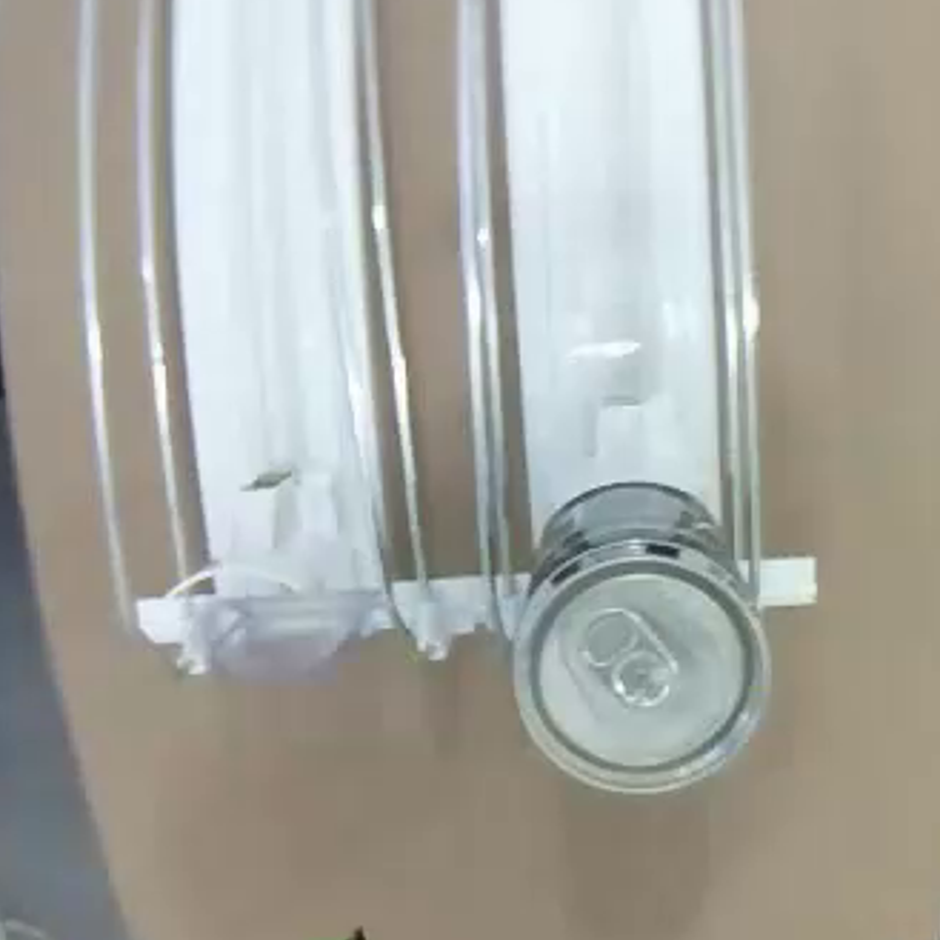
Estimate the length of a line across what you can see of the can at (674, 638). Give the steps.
Physical span ≈ 5.3 cm
Edge pixels: (515, 638), (764, 638)
Span in pixels = 764 - 515 = 249 px
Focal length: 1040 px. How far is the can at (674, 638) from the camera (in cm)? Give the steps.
Depth = focal length × physical span / span in pixels = 1040 × 5.3 / 249 = 22.1 cm
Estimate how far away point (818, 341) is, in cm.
34.2
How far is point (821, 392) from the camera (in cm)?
34.7
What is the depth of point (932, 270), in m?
0.334
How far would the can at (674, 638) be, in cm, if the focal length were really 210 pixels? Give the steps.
Depth = focal length × physical span / span in pixels = 210 × 5.3 / 249 = 4.5 cm
